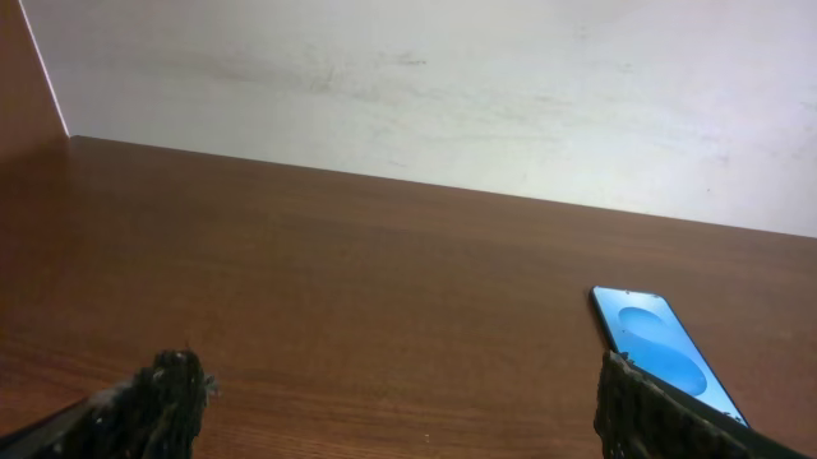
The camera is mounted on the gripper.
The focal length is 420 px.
- Relative to where the hand is now, is the phone left or right?
A) right B) left
- A)
- Would moving the gripper 40 cm in its pointing direction leave it still before the phone?
A) No B) Yes
- A)
